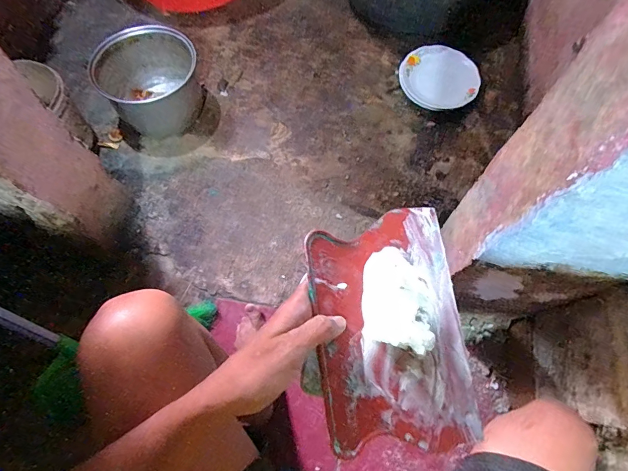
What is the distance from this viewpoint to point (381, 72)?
3.628ft

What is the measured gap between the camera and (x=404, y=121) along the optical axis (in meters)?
1.040

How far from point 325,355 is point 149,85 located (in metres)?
1.004

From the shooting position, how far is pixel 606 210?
33.5cm

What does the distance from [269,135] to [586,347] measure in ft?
2.614

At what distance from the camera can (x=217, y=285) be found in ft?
2.634

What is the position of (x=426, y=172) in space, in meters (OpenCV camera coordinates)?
(0.288, -0.161, 0.982)

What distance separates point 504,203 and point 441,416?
10.37 inches

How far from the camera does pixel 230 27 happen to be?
118.0cm

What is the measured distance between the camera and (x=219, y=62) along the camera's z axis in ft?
3.635

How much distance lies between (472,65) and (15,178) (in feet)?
3.475

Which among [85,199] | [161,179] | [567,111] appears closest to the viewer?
[567,111]

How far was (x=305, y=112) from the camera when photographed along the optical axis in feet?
3.402

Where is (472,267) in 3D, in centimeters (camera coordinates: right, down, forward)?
(23.0, 4.7, 55.3)

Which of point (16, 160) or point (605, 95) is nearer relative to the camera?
point (605, 95)

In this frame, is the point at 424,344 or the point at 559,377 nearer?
the point at 424,344

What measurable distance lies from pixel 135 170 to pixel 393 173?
0.642 meters

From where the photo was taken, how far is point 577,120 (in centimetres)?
33.7

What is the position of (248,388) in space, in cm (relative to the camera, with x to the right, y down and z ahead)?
(-4.6, 10.8, 26.1)

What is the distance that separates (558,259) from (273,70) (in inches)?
36.10

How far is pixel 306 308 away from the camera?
0.296 meters

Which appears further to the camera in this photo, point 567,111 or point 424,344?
point 567,111

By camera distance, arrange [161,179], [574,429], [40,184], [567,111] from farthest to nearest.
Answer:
[161,179] → [40,184] → [574,429] → [567,111]
